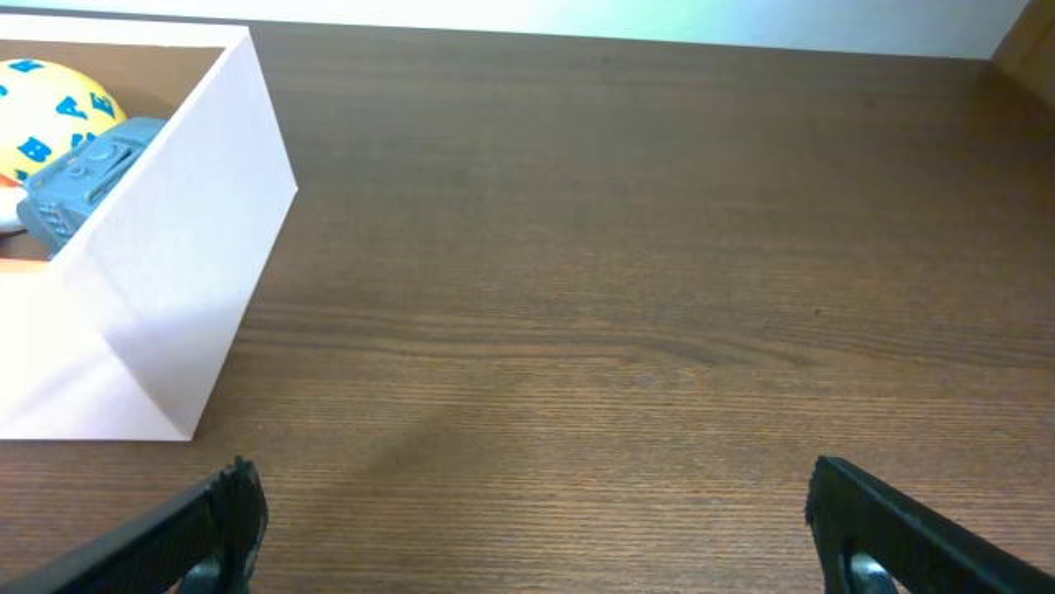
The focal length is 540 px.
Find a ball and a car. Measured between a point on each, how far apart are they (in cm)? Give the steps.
Ball: pixel (40, 108), depth ≈ 25.3 cm
Car: pixel (83, 174), depth ≈ 23.8 cm
Difference across the image ≈ 4.8 cm
Depth difference = 25.3 - 23.8 = 1.5 cm
Total distance = sqrt(difference across the image^2 + depth difference^2) = sqrt(4.8^2 + 1.5^2) = 5.0 cm
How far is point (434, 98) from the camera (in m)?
0.459
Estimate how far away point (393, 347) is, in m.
0.275
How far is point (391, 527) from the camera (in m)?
0.215
